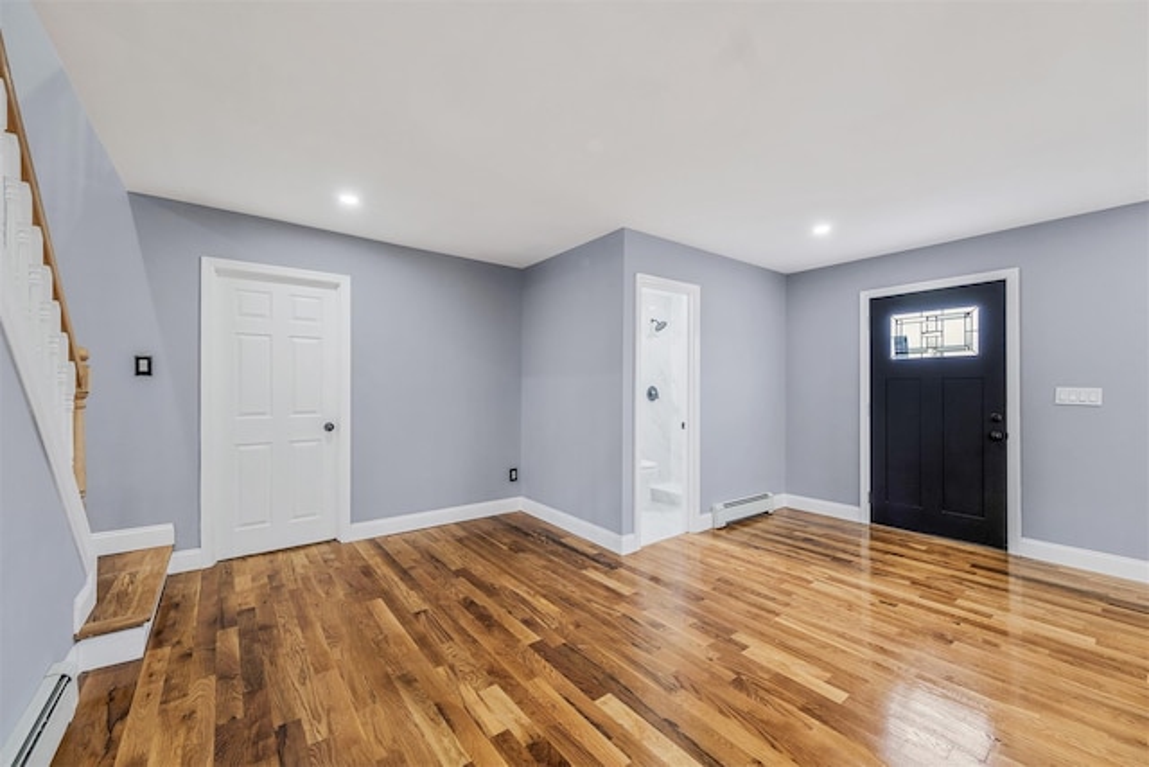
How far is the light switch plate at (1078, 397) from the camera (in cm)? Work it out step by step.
Endpoints: (1054, 395), (1102, 397)
True size ≈ 33.8 cm
Size in pixels = √((1102 − 1054)² + (397 − 395)²) = 48 px
Focal length ≈ 480 px
Distance from the camera = focal length × true size ÷ size in pixels = 480 × 33.8 ÷ 48 = 338.0 cm
